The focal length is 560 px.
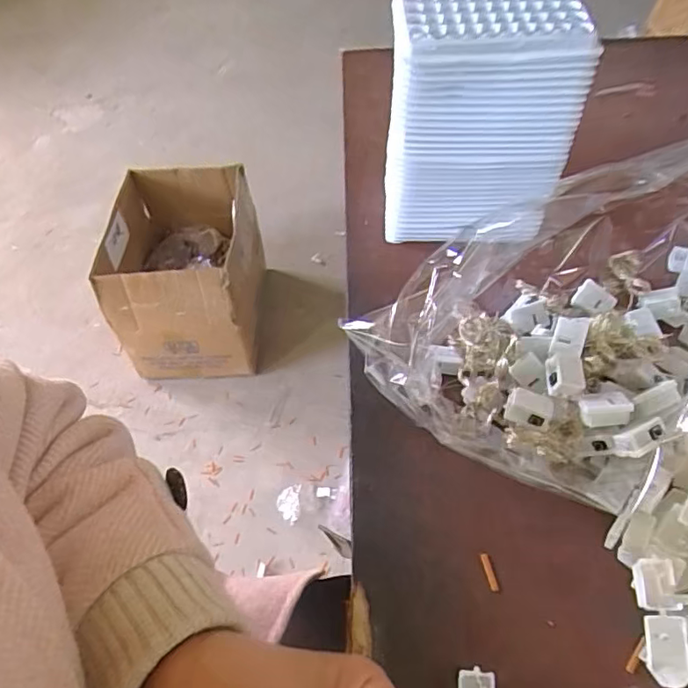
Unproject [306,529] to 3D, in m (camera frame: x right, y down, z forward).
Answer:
(-0.074, 0.366, 1.067)

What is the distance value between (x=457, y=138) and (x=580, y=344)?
18.5 centimetres

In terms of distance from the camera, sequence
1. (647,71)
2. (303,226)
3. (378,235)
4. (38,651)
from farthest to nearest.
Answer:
(303,226), (647,71), (378,235), (38,651)

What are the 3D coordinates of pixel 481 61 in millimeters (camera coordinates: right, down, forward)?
(90, -183, 380)

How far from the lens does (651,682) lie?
0.27 metres

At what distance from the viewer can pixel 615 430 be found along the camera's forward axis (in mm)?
318

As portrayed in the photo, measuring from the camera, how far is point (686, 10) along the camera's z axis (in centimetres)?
126.1

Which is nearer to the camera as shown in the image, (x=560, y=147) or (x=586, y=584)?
(x=586, y=584)

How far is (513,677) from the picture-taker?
27.7 cm

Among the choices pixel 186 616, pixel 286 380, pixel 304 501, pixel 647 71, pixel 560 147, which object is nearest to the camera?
pixel 186 616

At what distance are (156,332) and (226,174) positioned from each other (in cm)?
40.0

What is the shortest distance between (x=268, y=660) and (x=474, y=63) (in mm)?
371

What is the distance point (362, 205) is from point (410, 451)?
0.27 m

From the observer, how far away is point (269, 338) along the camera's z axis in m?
1.42

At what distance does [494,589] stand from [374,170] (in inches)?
16.03

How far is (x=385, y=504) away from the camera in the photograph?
0.34m

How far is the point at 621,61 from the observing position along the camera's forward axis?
660 mm

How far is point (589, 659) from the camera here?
0.28 metres

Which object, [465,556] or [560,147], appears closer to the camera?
[465,556]

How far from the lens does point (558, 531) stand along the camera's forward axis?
0.33 meters

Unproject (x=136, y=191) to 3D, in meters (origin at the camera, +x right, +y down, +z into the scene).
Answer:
(-0.485, -0.351, 1.354)

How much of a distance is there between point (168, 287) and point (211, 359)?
19.6 cm
